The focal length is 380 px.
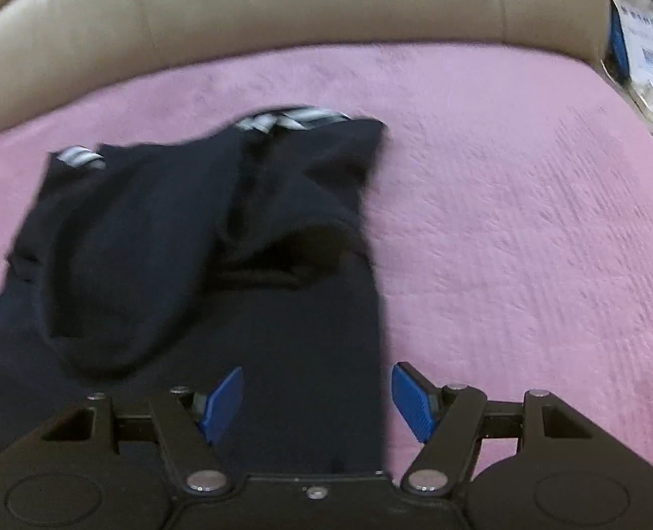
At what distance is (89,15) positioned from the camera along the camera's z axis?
0.514 m

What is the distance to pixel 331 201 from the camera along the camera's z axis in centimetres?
30.6

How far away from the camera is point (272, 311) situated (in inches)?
12.18

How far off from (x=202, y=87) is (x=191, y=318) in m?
0.477

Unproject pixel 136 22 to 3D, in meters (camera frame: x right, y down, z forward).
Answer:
(-0.363, -0.474, 0.543)

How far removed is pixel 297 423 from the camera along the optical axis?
0.252 meters

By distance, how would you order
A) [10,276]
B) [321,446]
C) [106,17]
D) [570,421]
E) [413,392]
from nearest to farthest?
[570,421] → [413,392] → [321,446] → [10,276] → [106,17]

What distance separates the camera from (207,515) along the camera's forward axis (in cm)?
4.5

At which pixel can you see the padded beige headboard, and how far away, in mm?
(264, 2), 541 mm

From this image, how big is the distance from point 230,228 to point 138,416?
265 millimetres

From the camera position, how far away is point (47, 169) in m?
0.430

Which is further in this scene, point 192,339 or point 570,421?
point 192,339

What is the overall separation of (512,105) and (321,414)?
48.9 centimetres

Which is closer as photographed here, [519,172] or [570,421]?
[570,421]

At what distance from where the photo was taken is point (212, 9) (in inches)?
21.43

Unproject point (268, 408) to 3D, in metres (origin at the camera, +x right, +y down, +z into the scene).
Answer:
(-0.043, 0.105, 0.260)

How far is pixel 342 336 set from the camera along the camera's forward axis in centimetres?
28.9

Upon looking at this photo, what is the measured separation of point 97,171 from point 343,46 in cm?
47.8
